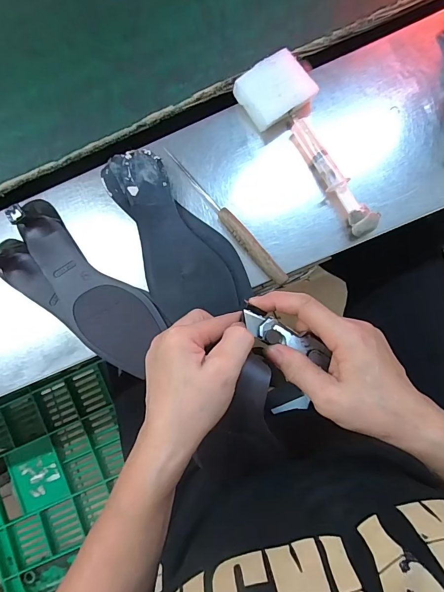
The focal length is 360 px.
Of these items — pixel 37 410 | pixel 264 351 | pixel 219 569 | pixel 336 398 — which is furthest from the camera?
pixel 37 410

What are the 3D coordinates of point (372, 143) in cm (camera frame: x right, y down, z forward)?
(16.1, -16.3, 37.9)

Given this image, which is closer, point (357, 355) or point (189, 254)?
point (357, 355)

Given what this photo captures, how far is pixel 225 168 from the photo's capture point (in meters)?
0.394

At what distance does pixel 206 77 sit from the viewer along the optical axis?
1.386ft

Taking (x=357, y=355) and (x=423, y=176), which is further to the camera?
(x=423, y=176)

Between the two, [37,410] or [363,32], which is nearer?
[363,32]

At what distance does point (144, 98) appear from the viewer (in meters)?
0.429

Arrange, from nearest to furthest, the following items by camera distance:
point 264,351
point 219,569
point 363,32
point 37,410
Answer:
point 219,569 < point 264,351 < point 363,32 < point 37,410

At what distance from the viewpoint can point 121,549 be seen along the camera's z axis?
0.237 m

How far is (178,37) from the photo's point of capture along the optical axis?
43.0cm

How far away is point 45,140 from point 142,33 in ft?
0.581

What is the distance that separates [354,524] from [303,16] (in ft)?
1.691

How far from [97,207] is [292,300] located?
0.824 feet

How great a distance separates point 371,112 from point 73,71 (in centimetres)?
35.4

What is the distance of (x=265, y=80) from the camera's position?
1.202ft

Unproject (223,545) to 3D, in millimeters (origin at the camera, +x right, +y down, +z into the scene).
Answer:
(1, 148, 210)

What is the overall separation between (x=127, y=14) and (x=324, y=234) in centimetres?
36.4

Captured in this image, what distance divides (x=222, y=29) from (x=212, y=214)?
0.237 meters

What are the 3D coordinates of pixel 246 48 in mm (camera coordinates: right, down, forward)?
(29, -295, 423)

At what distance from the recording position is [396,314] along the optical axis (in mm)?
499

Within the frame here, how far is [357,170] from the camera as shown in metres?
0.375

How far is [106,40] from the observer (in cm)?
43.6
